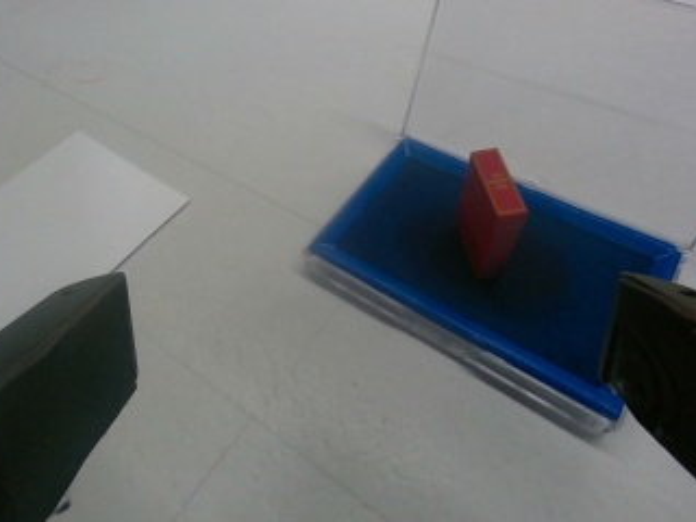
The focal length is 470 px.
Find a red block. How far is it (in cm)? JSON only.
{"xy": [492, 207], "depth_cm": 16.5}
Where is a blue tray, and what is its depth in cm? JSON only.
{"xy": [527, 318], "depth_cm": 18.4}
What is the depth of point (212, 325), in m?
0.212
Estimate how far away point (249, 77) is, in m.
0.312
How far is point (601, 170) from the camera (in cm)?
24.2
